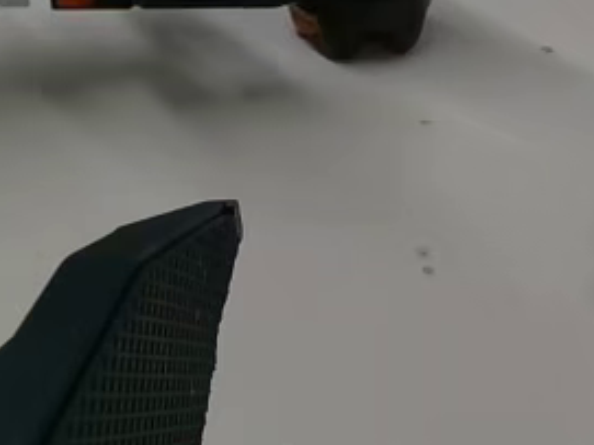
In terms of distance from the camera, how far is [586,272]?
248 mm

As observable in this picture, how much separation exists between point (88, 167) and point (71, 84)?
0.053m

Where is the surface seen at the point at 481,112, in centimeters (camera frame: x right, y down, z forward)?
(6.7, -4.0, 31.5)

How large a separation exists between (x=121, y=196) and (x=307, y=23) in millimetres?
107

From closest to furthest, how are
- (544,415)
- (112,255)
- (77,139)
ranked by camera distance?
1. (112,255)
2. (544,415)
3. (77,139)

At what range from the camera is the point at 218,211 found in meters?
0.099

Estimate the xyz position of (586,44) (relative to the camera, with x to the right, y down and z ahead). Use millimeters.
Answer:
(123, -75, 356)

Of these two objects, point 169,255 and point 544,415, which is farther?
point 544,415

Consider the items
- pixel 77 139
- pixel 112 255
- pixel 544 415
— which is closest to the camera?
pixel 112 255

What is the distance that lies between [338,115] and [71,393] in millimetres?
256

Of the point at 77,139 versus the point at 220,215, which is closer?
the point at 220,215

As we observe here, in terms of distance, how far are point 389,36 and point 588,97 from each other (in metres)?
0.081

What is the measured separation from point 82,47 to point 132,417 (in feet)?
0.981

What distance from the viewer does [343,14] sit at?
0.327m

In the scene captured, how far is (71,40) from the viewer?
35.7cm

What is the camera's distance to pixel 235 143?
0.991 ft

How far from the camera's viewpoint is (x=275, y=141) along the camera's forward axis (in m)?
0.304

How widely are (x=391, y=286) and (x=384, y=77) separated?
114mm

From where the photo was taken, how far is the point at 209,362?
3.81 inches

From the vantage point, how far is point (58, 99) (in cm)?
32.5

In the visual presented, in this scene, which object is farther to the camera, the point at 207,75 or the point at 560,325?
the point at 207,75

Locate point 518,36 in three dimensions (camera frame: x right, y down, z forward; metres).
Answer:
(0.094, -0.080, 0.363)

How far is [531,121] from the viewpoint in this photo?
1.019ft
